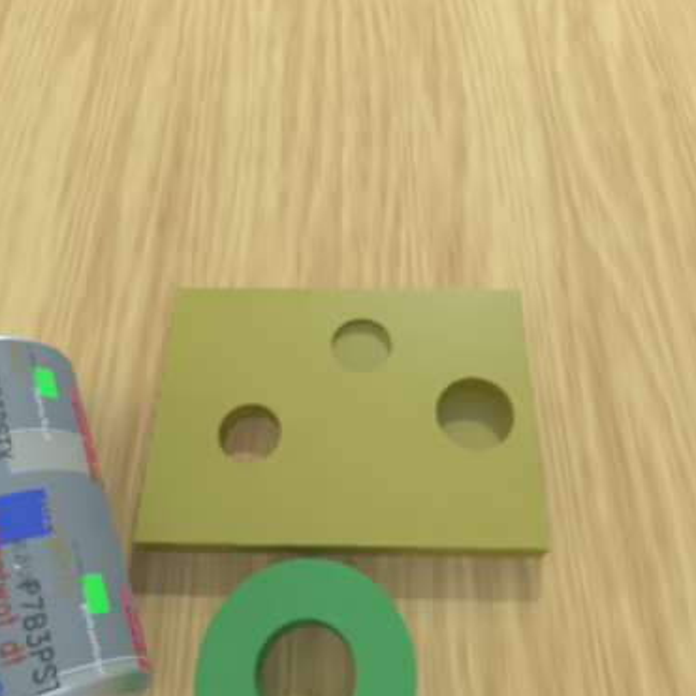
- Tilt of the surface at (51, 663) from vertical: 61 deg
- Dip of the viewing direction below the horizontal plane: 62 deg
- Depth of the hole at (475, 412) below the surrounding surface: 12 mm
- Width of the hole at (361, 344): 24 mm
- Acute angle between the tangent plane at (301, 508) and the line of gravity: 90 deg
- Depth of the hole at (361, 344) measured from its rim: 4 mm
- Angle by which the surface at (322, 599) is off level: 0 deg
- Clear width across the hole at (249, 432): 24 mm
